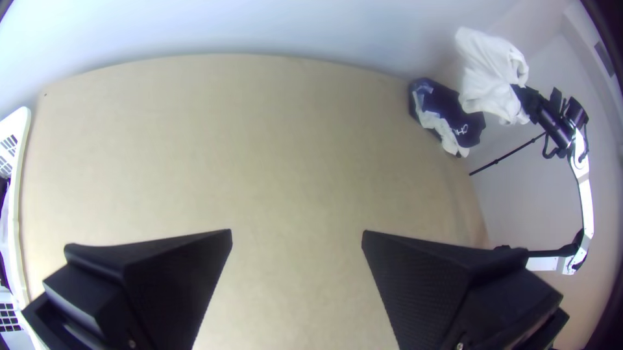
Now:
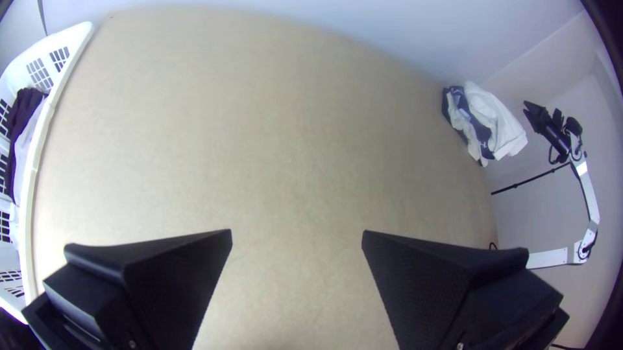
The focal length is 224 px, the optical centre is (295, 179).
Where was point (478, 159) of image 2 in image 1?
[456, 152]
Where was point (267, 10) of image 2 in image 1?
[204, 40]
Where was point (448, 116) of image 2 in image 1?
[417, 117]
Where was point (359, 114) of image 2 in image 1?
[318, 151]
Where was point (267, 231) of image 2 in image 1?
[244, 309]
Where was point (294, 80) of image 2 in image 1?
[240, 131]
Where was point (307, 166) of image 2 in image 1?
[269, 233]
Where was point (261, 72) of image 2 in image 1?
[202, 133]
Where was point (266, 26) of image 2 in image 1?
[201, 67]
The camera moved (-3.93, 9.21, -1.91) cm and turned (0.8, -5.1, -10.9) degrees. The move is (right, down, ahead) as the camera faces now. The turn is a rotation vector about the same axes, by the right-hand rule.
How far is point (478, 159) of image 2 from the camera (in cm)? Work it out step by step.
Match in image 1: (456, 152)
Lens distortion: too large to triangulate
Depth by eye ≈ 60.0 cm
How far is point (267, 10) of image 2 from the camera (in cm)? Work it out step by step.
Match in image 1: (204, 40)
Lens distortion: too large to triangulate
Depth by eye ≈ 48.4 cm
